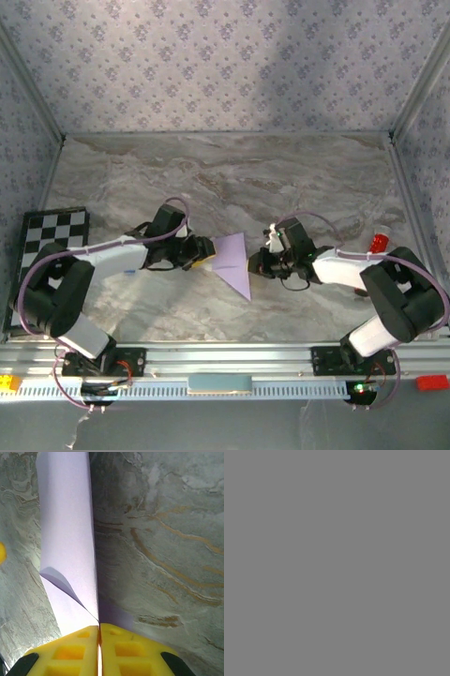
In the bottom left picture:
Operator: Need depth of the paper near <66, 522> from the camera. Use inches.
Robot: Around 5.2 in.
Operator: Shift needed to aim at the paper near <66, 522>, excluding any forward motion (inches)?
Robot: The move is 0.9 in left and 1.7 in up.
